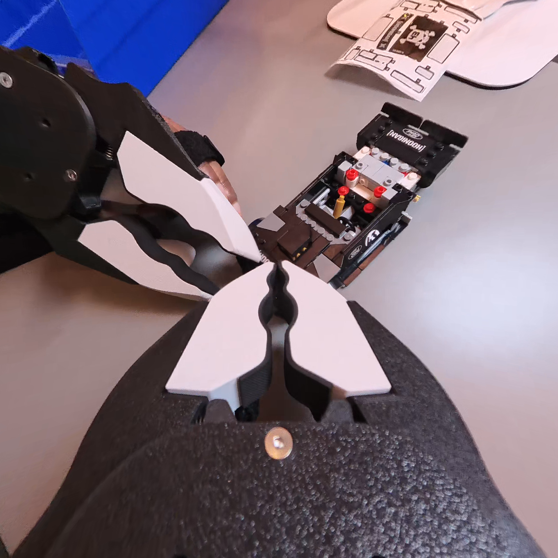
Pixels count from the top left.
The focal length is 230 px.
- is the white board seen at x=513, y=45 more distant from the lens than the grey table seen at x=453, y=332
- yep
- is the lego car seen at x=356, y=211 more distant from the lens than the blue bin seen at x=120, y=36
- nope
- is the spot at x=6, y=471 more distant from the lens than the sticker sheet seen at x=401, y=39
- nope
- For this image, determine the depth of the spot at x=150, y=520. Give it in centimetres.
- 4.0 cm
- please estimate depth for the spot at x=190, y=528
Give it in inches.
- 1.5 in
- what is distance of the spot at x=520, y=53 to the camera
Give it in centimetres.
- 20.2 cm
